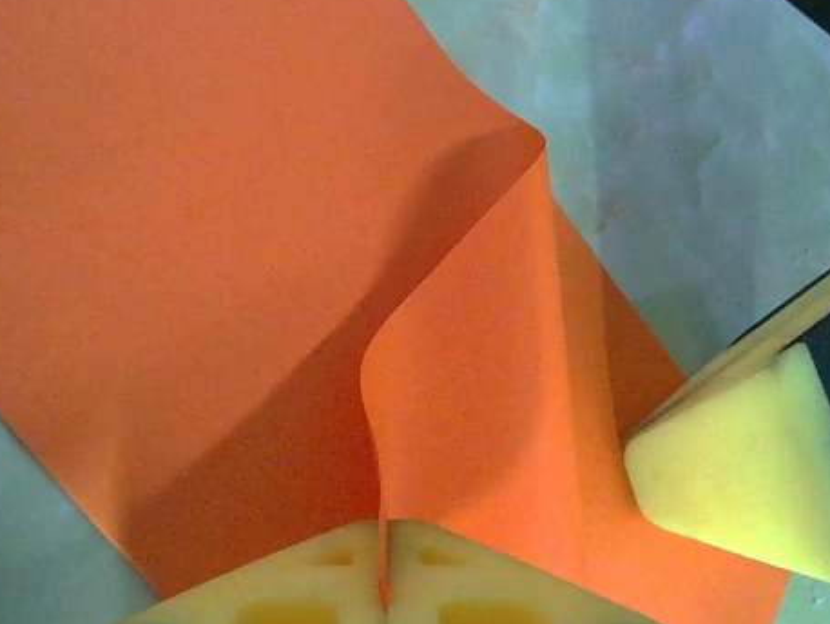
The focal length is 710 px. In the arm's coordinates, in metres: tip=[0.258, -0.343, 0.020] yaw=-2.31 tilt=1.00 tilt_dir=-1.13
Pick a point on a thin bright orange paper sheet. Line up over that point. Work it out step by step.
Thin bright orange paper sheet: at (131, 120)
Spot straight below the gripper: (368, 516)
Gap right in the picture ~ -0.039 m
Gap up in the picture ~ 0.051 m
Picture right, in the arm's axes = (cos(yaw), sin(yaw)) = (cos(-2.31), sin(-2.31)) = (-0.674, -0.739)
Picture up, in the arm's axes = (-sin(yaw), cos(yaw)) = (0.739, -0.674)
Move = gap right * picture right + gap up * picture up = -0.039 * (-0.674, -0.739) + 0.051 * (0.739, -0.674) = (0.064, -0.006) m
New position = tip + move = (0.258, -0.343) + (0.064, -0.006) = (0.322, -0.349) m
Length of the move = sqrt(0.064**2 + (-0.006)**2) = 0.064 m
Lined up before moving (within 0.02 m)? 0.064 >= 0.02, so no
